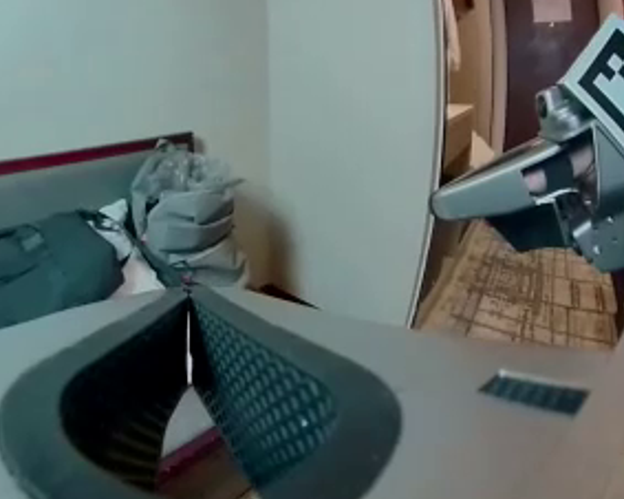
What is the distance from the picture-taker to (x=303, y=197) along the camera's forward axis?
1409 millimetres

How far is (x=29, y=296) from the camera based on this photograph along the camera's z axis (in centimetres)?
49.5

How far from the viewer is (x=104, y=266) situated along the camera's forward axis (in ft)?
1.88

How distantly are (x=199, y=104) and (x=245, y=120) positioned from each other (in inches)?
9.72

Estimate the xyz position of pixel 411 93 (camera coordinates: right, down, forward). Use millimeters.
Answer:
(338, -458, 1024)

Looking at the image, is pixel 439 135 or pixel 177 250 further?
pixel 439 135

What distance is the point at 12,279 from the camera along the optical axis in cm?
50.5

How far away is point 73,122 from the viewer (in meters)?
0.66

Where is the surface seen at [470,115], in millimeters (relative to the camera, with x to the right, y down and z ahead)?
(804, -579, 1599)

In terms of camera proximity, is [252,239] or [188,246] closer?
[188,246]

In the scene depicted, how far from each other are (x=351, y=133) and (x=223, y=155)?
0.47 metres

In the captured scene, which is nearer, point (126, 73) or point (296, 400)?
point (296, 400)

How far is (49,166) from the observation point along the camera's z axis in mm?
640

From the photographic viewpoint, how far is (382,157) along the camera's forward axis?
1167 mm

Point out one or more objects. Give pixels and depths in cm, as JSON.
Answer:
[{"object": "point", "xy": [188, 310], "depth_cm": 10.7}]

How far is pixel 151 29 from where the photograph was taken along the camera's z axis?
0.74 m

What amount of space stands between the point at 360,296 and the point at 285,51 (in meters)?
1.01

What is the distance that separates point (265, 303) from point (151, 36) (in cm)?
97.8
